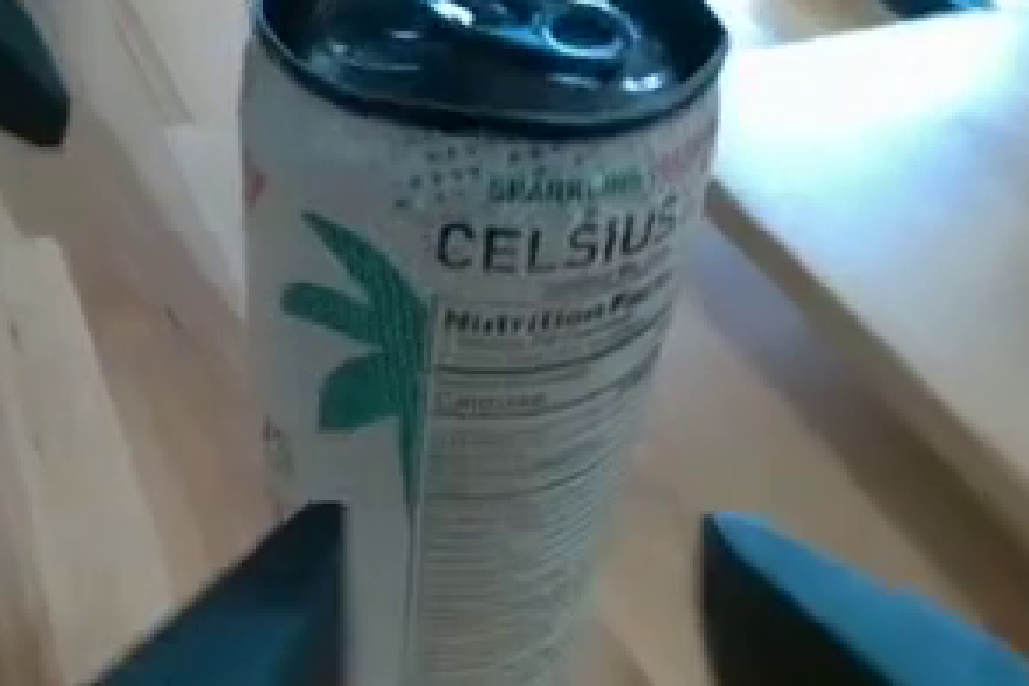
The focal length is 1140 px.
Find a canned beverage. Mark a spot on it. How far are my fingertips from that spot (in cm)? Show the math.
Where the fingertips would meet: at (555, 553), depth ≈ 10.9 cm
Canned beverage: at (488, 54), depth ≈ 10.9 cm
Forward = object depth - fingertip depth = 10.9 - 10.9 = 0.0 cm
Right of the fingertips ≈ -0.6 cm
Down from the fingertips ≈ -4.8 cm
Distance = √(forward² + right² + down²) = √(0.0² + (-0.6)² + (-4.8)²) = 4.8 cm
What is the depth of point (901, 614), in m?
0.080
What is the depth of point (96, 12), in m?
0.446
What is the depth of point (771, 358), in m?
0.324
